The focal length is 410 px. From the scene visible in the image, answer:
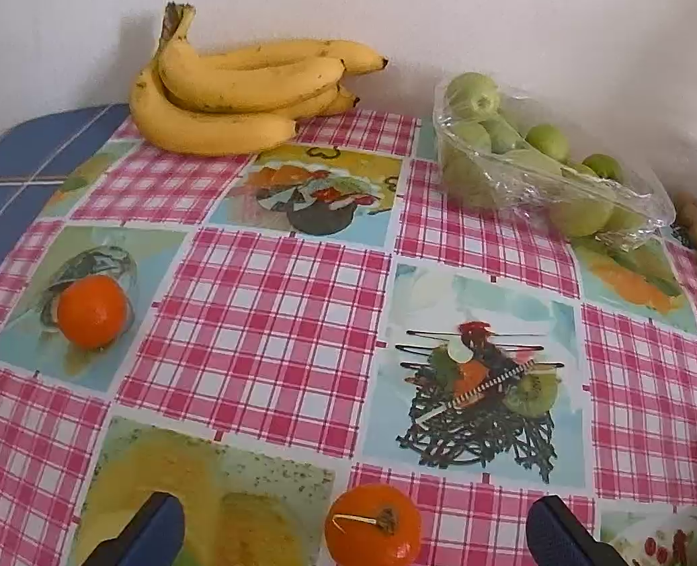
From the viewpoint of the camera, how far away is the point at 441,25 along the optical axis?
1.039 feet

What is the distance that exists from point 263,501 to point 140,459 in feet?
0.21

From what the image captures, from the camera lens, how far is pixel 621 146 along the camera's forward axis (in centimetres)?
34.1

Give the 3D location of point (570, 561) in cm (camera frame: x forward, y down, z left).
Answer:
(6.7, 5.9, -5.1)

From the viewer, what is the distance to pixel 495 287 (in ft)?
0.78

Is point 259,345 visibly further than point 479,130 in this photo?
No

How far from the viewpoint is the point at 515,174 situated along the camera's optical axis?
0.24 meters

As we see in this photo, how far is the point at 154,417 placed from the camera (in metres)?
0.18

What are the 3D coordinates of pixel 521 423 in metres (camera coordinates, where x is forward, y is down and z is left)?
(0.184, 0.067, -0.087)

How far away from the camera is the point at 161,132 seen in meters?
0.31

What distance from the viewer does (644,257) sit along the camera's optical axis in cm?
28.5

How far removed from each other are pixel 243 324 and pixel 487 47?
321mm

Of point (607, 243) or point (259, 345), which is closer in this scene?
point (259, 345)

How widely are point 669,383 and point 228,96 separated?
1.226 feet

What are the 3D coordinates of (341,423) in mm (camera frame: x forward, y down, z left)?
(181, 64, 3)

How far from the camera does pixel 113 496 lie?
148mm

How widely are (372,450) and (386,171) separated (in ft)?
0.71

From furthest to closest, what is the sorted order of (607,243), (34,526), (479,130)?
1. (479,130)
2. (607,243)
3. (34,526)

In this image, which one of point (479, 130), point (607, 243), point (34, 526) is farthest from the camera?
point (479, 130)

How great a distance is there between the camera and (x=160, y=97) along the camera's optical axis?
0.31 m

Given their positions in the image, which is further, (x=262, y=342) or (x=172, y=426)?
(x=262, y=342)

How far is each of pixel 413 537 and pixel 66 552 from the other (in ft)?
0.52

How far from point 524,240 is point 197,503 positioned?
256 mm
